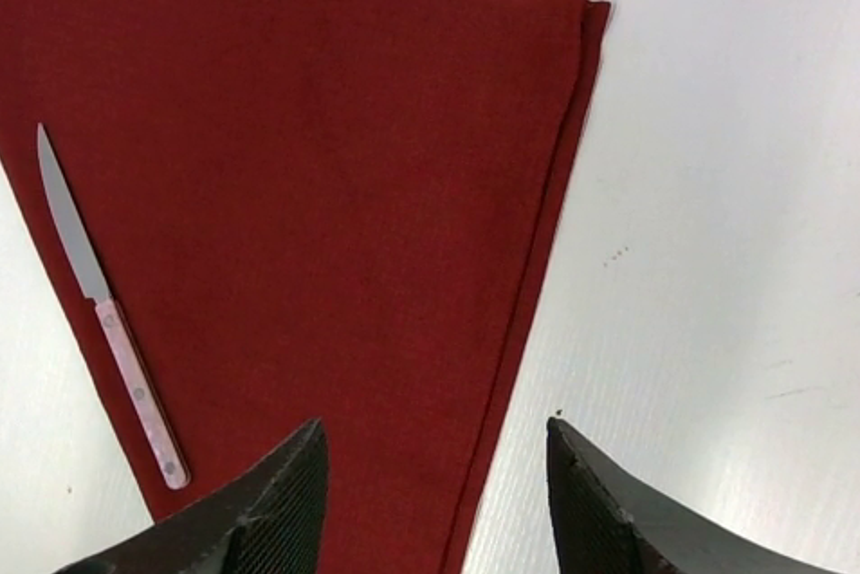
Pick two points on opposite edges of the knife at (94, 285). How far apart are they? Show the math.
Actual size ≈ 22.4 cm
Edge pixels: (37, 150), (180, 487)
Apparent size = √((180 − 37)² + (487 − 150)²) = 366 px
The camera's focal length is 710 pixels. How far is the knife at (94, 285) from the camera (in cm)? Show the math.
Depth = focal length × actual size / apparent size = 710 × 22.4 / 366 = 43.5 cm
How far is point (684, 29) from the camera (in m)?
0.326
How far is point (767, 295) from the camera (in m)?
0.315
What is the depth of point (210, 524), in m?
0.088
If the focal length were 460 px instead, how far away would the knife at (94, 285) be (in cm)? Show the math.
Depth = focal length × actual size / apparent size = 460 × 22.4 / 366 = 28.2 cm
